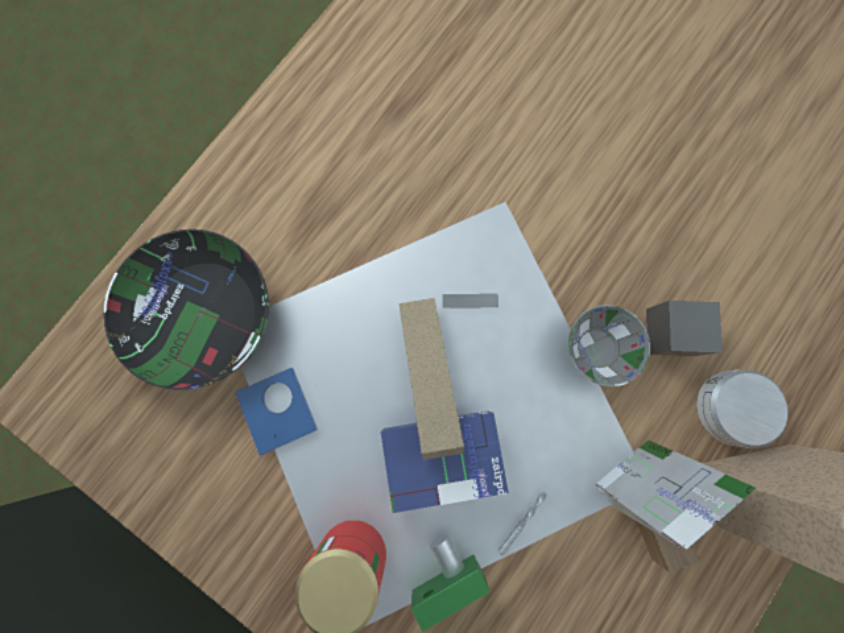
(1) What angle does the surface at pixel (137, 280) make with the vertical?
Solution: Approx. 34°
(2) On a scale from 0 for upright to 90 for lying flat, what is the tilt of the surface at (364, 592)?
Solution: Approx. 90°
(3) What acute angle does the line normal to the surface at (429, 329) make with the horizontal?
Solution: Approx. 69°
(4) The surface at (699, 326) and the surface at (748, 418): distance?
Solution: Approx. 11 cm
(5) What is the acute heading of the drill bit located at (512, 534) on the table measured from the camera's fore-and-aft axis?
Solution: Approx. 39°
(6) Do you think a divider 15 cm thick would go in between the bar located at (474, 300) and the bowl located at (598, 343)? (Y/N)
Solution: N
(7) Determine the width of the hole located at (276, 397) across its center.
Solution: Approx. 3 cm
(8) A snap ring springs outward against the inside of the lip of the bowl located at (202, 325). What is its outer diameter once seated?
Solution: Approx. 17 cm
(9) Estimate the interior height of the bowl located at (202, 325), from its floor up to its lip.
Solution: Approx. 4 cm
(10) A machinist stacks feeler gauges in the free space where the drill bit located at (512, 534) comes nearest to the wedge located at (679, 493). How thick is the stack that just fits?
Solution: Approx. 6 cm
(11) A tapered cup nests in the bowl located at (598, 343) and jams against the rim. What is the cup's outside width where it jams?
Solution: Approx. 9 cm
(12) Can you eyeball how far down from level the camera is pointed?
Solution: Approx. 81°
